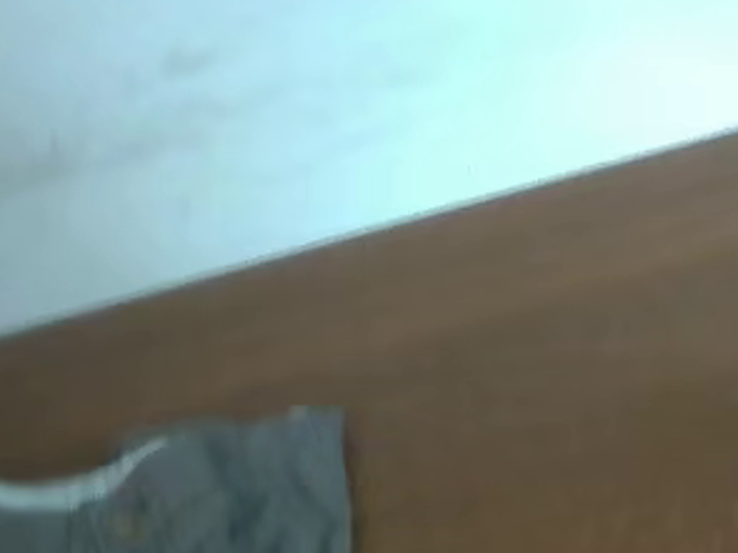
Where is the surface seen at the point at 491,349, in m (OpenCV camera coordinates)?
(0.079, 0.047, 0.517)

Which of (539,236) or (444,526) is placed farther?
(539,236)

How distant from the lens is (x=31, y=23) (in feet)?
1.769

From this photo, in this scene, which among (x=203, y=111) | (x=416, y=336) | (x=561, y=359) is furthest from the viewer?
(x=203, y=111)

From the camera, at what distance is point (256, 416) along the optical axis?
0.510m

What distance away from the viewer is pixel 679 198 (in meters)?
0.607

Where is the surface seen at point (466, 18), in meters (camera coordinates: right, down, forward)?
(0.070, -0.185, 0.586)

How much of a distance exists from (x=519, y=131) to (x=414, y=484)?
31.6 cm

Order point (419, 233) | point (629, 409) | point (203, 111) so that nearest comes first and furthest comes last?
point (629, 409), point (203, 111), point (419, 233)

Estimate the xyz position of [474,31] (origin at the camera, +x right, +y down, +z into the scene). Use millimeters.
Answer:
(77, -177, 592)

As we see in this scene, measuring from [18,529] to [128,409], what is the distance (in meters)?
0.136

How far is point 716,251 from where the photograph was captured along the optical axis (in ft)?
1.796

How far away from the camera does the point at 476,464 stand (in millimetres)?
442

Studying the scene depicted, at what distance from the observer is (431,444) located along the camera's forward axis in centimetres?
46.2

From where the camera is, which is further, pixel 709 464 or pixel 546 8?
pixel 546 8

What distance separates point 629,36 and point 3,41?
443mm

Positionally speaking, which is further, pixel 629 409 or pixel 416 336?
pixel 416 336

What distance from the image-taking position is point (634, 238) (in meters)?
0.578

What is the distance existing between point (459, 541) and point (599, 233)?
0.916 feet

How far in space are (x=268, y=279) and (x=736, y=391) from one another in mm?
348

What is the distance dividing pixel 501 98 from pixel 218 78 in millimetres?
212

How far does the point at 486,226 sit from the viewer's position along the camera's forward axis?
634 millimetres

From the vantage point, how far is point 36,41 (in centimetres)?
54.5
